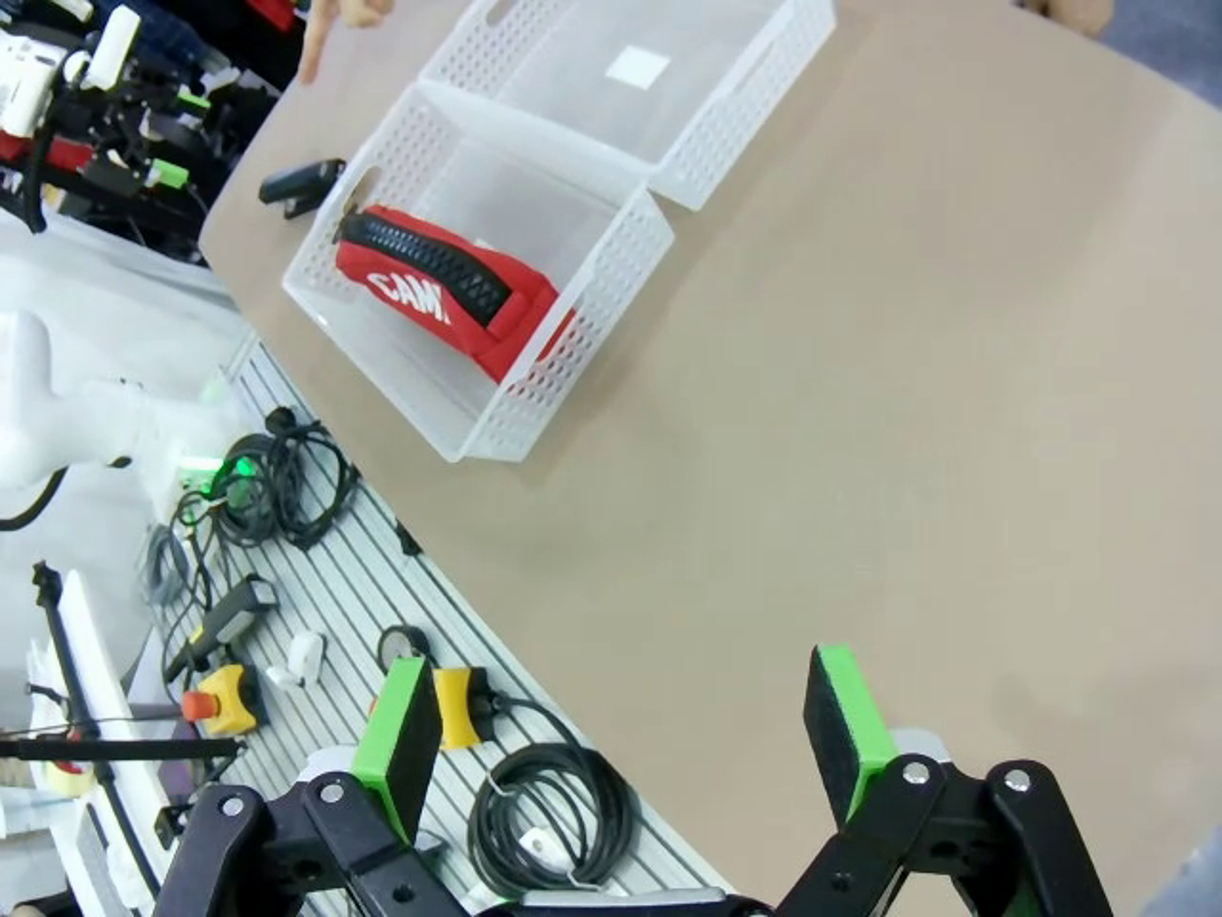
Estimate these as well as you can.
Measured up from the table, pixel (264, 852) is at 33 centimetres.
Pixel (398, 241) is 10 centimetres above the table.
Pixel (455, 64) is 5 centimetres above the table.
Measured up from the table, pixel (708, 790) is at 0 centimetres.
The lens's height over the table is 39 centimetres.
